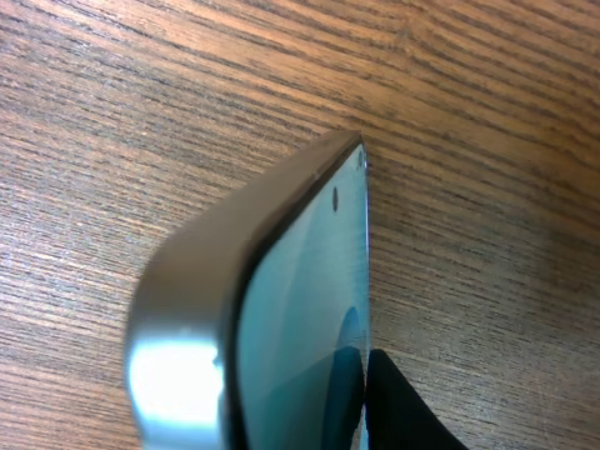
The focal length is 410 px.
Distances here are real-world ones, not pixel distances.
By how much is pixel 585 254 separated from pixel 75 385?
0.136m

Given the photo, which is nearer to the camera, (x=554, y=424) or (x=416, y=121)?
(x=416, y=121)

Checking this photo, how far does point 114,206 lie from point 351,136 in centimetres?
5.6

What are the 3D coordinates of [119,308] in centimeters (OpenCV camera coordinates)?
(-4.4, 2.1, 10.4)

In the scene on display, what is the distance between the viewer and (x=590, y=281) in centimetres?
9.6

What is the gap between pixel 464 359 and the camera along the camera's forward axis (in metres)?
0.105

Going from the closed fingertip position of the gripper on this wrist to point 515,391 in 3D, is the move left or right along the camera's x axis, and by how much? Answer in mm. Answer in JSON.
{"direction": "right", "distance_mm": 54}

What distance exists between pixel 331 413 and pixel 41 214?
0.255ft

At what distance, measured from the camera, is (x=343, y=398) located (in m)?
0.076

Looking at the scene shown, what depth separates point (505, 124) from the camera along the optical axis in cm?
8.5

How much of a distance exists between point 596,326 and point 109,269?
12.5 cm

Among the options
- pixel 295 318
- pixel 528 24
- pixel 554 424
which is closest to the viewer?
pixel 295 318

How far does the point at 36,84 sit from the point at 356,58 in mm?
66

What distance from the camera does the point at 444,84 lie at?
0.083 m

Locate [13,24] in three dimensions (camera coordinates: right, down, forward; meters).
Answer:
(-0.056, -0.039, 0.083)

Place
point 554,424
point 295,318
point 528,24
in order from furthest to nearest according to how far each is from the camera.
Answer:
point 554,424 > point 528,24 > point 295,318

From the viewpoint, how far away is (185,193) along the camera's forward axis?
9.3 centimetres

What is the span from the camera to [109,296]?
0.103 m

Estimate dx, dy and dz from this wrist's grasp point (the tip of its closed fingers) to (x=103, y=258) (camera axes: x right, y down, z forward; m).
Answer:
(-0.053, -0.026, 0.005)

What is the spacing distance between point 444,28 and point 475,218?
0.042 meters

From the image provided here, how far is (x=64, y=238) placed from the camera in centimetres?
9.8

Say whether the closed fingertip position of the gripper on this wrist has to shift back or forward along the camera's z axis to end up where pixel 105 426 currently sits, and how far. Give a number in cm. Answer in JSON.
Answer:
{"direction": "forward", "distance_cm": 2.1}

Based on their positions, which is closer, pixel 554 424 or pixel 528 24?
pixel 528 24

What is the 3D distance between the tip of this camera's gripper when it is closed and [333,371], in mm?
24

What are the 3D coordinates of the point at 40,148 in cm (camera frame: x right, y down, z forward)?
(-5.6, -1.7, 9.1)

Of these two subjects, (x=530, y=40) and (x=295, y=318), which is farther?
(x=530, y=40)

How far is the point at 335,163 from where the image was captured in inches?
2.96
